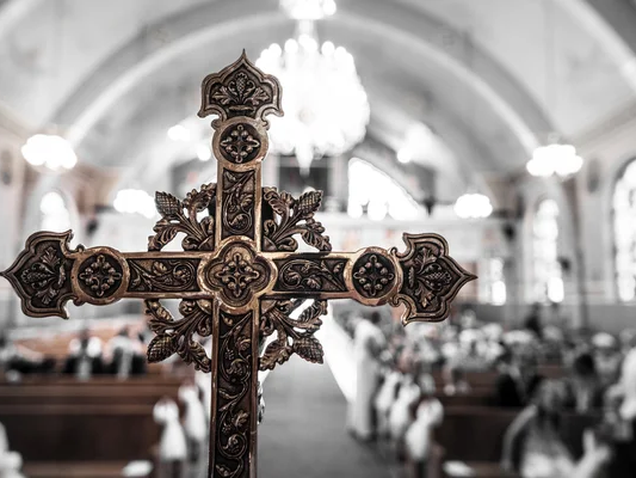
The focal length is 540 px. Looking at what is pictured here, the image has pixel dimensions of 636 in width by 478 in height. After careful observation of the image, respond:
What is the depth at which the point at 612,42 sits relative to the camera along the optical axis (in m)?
9.28

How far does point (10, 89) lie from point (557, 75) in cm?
1175

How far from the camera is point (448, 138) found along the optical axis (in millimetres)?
17361

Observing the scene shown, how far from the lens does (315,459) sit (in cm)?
423

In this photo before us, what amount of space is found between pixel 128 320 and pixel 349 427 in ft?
41.9

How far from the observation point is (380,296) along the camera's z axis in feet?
4.05

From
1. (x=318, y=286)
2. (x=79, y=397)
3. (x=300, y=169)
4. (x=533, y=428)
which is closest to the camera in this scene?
(x=318, y=286)

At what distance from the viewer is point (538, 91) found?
509 inches

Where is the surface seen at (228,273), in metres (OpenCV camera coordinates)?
(-0.20, 0.08, 1.22)

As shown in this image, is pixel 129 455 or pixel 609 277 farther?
pixel 609 277

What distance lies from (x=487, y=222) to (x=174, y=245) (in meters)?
9.42

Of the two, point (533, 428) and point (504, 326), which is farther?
point (504, 326)

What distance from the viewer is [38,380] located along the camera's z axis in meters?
5.58

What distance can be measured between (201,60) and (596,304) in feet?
39.7

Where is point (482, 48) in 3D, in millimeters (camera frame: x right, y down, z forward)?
(4060, -4695, 13415)

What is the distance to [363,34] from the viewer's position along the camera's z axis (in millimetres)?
14760

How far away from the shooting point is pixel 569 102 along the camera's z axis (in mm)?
12483

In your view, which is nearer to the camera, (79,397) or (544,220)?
(79,397)

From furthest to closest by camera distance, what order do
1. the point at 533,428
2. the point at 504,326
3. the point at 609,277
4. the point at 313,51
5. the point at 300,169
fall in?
1. the point at 300,169
2. the point at 504,326
3. the point at 609,277
4. the point at 313,51
5. the point at 533,428

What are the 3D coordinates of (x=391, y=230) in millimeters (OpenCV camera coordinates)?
(2150, -261, 15798)

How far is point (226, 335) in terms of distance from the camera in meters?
1.20

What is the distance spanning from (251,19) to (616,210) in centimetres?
953

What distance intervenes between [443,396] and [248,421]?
394cm
